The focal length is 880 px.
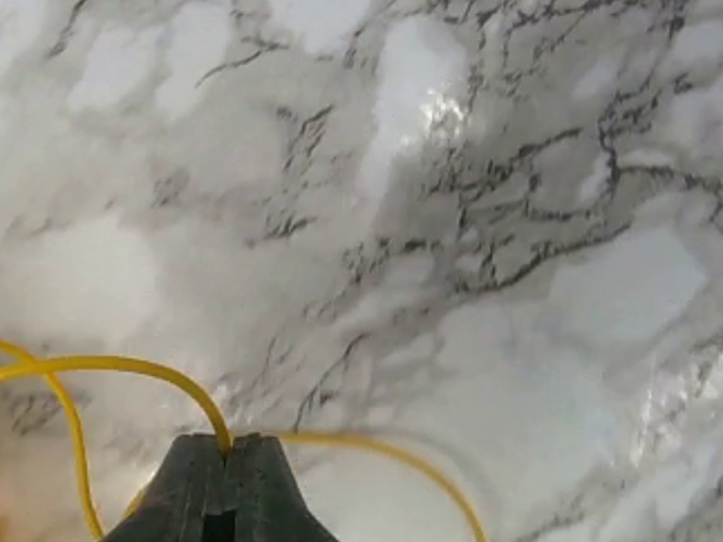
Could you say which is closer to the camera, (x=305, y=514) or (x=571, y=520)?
(x=305, y=514)

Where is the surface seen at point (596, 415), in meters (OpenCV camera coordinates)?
(0.052, 0.033, 0.201)

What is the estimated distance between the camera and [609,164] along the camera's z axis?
19.7 centimetres

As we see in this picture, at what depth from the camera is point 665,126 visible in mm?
195

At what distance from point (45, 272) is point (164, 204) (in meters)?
0.034

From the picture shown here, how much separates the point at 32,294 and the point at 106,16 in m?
0.068

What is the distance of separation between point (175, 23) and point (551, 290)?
103mm

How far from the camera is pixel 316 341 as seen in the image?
204 millimetres

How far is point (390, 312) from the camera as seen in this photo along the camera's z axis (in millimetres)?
202

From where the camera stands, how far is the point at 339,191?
20.1cm

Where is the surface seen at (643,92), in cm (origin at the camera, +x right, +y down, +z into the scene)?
(5.9, -3.7, 19.5)

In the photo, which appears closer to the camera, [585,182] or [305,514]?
[305,514]

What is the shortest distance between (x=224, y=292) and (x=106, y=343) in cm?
3.2

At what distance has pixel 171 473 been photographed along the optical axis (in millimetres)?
118

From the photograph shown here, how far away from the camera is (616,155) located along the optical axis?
19.6cm

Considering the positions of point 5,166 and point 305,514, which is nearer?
point 305,514

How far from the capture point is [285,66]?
19.9cm

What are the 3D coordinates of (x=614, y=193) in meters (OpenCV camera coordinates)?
(0.054, -0.016, 0.197)

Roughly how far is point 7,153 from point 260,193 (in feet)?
0.204

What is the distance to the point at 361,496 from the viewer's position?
20.6cm
